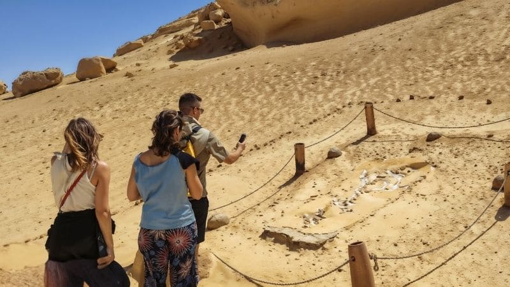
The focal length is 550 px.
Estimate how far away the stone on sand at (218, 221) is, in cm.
688.7
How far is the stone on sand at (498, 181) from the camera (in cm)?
630.9
